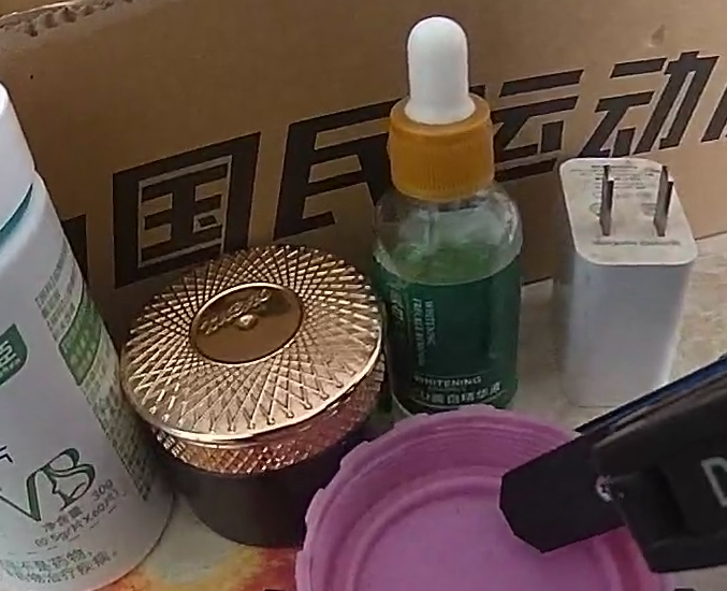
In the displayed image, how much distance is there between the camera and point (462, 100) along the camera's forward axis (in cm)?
15.1

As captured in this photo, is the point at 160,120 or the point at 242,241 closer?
the point at 160,120

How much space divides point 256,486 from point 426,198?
68 millimetres

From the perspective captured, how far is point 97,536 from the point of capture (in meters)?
0.165

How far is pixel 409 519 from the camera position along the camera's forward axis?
0.150 meters

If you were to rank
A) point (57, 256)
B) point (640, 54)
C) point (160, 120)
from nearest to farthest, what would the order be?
1. point (57, 256)
2. point (160, 120)
3. point (640, 54)

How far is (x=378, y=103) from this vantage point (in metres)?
0.181

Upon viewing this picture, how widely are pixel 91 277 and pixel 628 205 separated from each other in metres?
0.129

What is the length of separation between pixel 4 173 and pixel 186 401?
59 millimetres

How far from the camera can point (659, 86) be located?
7.82 inches

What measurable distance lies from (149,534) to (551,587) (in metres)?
0.096

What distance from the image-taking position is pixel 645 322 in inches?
7.04

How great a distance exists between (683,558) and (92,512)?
0.408 feet

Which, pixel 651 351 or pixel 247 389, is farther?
pixel 651 351

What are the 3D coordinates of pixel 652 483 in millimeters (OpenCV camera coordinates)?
(33, 21, 86)

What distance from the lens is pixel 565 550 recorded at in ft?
0.455

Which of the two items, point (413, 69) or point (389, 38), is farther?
point (389, 38)

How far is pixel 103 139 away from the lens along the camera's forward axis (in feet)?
0.543

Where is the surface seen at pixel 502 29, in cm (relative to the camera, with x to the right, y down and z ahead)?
(3.0, -6.2, 17.6)

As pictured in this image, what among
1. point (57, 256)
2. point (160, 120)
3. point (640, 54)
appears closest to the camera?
point (57, 256)

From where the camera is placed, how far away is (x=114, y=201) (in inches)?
6.95

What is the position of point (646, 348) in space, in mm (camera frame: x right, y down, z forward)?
(68, 12, 184)

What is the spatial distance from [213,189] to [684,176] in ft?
0.444
